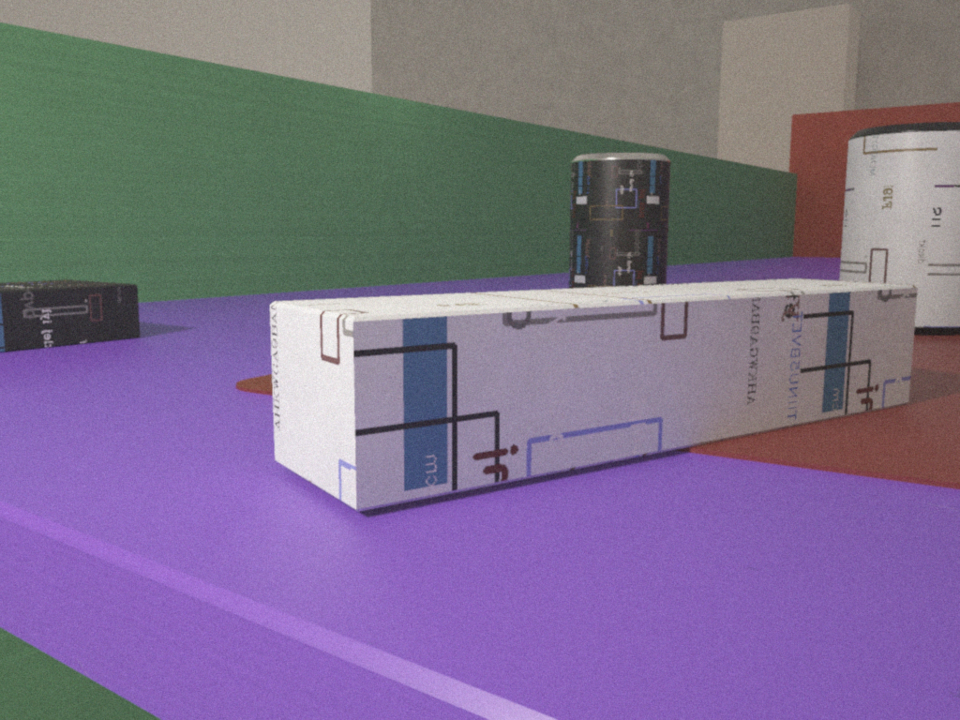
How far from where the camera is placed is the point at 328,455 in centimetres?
17.3

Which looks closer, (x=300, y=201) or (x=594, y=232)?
(x=594, y=232)

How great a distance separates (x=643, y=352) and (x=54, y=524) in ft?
0.43

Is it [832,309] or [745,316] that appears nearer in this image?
[745,316]

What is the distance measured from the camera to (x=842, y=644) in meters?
0.12

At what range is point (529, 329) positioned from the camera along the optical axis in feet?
0.60

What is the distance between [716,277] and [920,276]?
0.61 m

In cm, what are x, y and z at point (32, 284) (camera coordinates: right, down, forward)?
(-22.6, -3.8, 43.1)

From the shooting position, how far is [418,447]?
17.0 cm

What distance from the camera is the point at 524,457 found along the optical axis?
0.18 m

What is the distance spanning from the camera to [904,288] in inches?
10.25

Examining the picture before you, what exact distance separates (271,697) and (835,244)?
6.616ft

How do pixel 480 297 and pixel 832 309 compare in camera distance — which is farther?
pixel 832 309

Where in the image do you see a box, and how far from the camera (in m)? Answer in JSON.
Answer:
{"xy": [568, 377], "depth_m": 0.190}

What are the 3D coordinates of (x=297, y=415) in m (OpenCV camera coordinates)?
(-0.039, 0.012, 0.185)

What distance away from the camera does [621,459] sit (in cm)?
20.3

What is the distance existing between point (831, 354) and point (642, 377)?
7.4cm

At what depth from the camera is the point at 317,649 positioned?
4.64 inches
